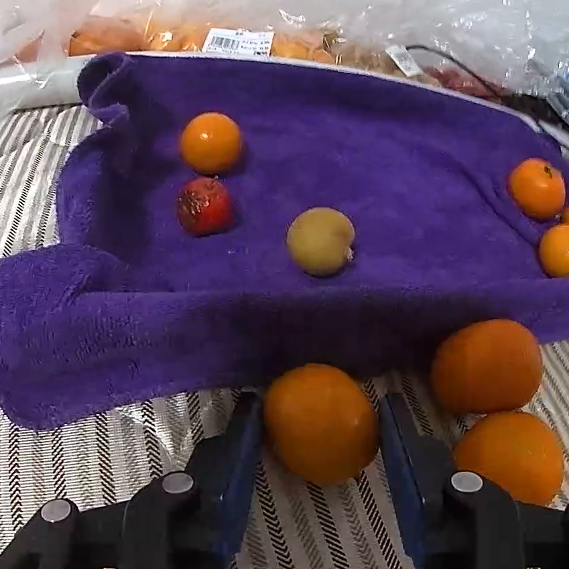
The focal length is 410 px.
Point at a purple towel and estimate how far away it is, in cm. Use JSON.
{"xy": [131, 310], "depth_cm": 10.1}
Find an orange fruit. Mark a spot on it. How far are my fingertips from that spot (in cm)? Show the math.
Where the fingertips would meet: pixel (319, 405), depth ≈ 13.1 cm
Orange fruit: pixel (321, 425), depth ≈ 10.7 cm
Forward = object depth - fingertip depth = 10.7 - 13.1 = -2.4 cm
Right of the fingertips ≈ 0.0 cm
Down from the fingertips ≈ -0.1 cm
Straight-line distance = √(forward² + right² + down²) = √((-2.4)² + 0.0² + (-0.1)²) = 2.4 cm
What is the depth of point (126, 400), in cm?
11.9
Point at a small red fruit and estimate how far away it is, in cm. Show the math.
Pixel: (206, 208)
Edge pixels: (197, 178), (211, 234)
Size in pixels = √((211 - 197)² + (234 - 178)²) = 58 px
True size ≈ 2.4 cm
Distance = focal length × true size / size in pixels = 410 × 2.4 / 58 = 17.0 cm
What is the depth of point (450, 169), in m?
0.269
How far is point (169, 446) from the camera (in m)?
0.116
